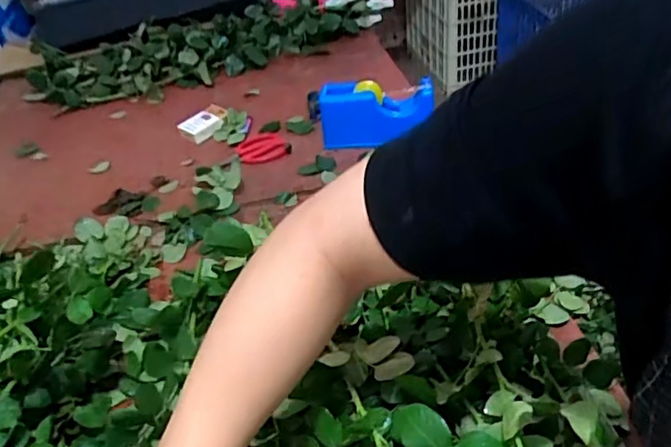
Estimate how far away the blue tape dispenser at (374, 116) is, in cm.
101.3
